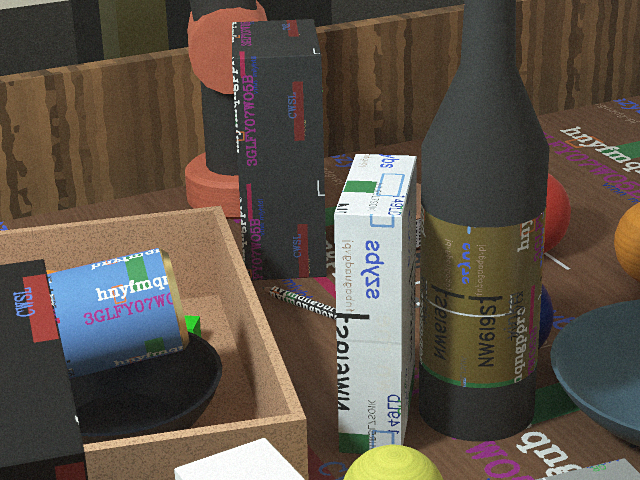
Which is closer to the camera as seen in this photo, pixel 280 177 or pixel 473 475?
pixel 473 475

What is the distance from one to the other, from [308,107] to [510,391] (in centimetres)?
28.2

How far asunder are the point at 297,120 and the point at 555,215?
22.0 cm

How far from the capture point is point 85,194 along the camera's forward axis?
1.229 meters

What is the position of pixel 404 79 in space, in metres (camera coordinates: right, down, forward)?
(0.088, -0.167, 1.333)

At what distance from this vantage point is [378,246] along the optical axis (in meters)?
0.739

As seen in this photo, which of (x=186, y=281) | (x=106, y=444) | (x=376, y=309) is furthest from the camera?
(x=186, y=281)

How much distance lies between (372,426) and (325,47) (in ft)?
1.887

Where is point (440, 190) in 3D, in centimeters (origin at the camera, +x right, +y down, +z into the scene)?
(7.1, -2.9, 75.3)

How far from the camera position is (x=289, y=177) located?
98.6cm

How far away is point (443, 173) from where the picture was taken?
29.41 inches

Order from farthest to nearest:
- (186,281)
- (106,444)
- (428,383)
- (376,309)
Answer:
(186,281) > (428,383) > (376,309) > (106,444)

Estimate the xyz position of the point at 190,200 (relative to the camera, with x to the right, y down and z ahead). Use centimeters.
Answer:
(-11.6, -3.5, 114.5)

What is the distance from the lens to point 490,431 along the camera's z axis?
31.94 inches

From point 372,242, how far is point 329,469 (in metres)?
0.152

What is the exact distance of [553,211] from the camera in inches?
39.80

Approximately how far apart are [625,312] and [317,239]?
9.86 inches

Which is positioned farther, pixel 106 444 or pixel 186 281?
pixel 186 281

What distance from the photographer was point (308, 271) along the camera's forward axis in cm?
102.1

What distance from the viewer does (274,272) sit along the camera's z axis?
3.346 ft

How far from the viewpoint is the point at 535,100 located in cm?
141.7

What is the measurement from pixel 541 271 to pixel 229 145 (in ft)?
1.326

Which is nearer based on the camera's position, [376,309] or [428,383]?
[376,309]
